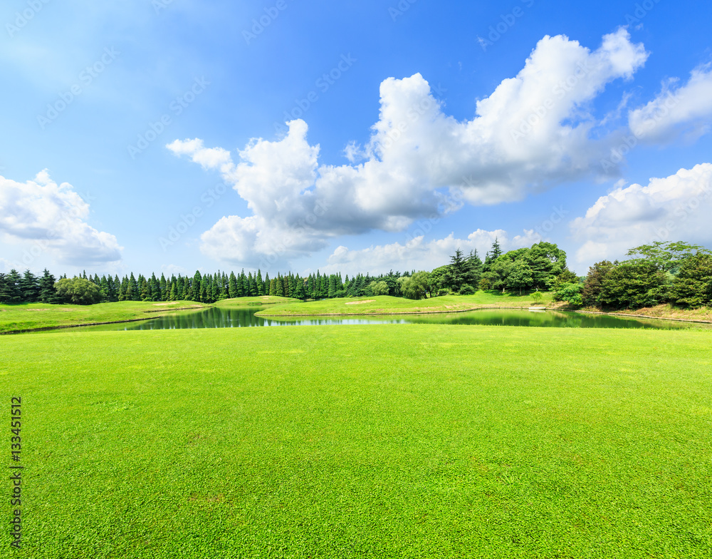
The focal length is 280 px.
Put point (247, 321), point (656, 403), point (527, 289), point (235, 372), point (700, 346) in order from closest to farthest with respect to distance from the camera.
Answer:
point (656, 403) < point (235, 372) < point (700, 346) < point (247, 321) < point (527, 289)

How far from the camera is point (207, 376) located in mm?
7406

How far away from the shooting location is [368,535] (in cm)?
283

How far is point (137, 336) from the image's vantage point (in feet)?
47.2

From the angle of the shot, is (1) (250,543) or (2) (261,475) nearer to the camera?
(1) (250,543)

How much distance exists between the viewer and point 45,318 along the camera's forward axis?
3666 centimetres

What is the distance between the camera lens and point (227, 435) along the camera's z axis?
15.1 ft

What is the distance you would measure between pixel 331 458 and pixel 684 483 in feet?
14.6

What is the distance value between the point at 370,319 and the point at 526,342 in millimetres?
30070

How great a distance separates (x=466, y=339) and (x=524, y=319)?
90.8ft

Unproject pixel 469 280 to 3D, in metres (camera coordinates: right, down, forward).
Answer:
(29.99, 0.28, 74.06)

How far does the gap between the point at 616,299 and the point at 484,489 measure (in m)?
53.8

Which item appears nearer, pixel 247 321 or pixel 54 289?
pixel 247 321

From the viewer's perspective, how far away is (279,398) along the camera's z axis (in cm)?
596

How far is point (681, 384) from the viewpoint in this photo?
21.7 feet

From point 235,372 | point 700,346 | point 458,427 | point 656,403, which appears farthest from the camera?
point 700,346

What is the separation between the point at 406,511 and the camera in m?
3.11

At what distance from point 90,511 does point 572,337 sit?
1585 cm

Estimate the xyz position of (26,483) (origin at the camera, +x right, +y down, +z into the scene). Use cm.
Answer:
(-417, 258, 355)

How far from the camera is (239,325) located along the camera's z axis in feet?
116

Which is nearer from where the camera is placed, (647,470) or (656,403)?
(647,470)

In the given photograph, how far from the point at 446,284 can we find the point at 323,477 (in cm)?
7581

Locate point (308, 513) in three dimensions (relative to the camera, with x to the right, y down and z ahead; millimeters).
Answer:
(-521, 2572, 3084)
